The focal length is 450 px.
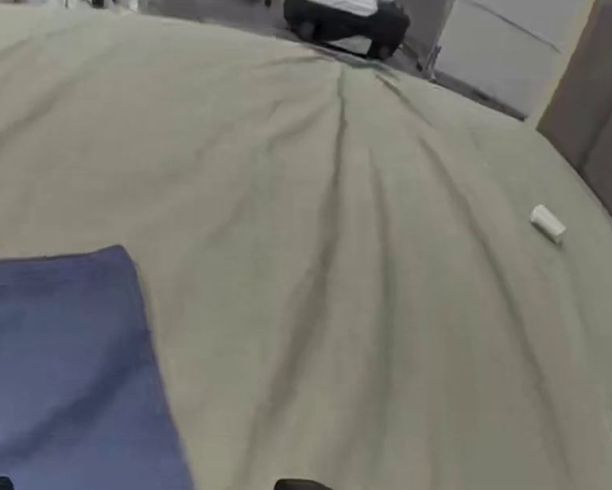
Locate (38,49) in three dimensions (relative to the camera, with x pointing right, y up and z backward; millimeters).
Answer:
(-288, 236, -427)

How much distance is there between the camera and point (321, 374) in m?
0.240

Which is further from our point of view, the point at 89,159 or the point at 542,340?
the point at 542,340

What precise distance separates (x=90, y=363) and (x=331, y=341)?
13.5 centimetres

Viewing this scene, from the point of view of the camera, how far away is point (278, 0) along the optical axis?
3039mm

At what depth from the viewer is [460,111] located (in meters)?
0.718

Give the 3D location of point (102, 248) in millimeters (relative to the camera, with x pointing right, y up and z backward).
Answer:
(-117, -1, -243)

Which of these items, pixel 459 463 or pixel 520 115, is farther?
pixel 520 115

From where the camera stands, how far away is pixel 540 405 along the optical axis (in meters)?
0.293

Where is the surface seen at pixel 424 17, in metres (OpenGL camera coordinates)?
(0.887, 1.488, -2.828)

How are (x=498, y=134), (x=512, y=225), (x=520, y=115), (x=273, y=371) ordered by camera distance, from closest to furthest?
(x=273, y=371), (x=512, y=225), (x=498, y=134), (x=520, y=115)

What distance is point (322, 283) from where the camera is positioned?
0.292m

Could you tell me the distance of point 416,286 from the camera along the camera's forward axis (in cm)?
32.8

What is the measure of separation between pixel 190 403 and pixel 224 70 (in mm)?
425

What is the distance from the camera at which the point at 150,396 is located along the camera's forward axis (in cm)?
19.0

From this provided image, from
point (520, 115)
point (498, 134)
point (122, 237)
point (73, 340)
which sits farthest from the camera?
point (520, 115)

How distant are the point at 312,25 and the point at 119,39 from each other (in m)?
2.135

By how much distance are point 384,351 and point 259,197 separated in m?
0.144

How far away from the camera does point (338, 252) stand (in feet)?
1.054

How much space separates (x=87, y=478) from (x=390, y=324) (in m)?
0.202

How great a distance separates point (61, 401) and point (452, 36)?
9.656ft

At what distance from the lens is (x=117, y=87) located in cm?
40.1

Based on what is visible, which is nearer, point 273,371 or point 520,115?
point 273,371
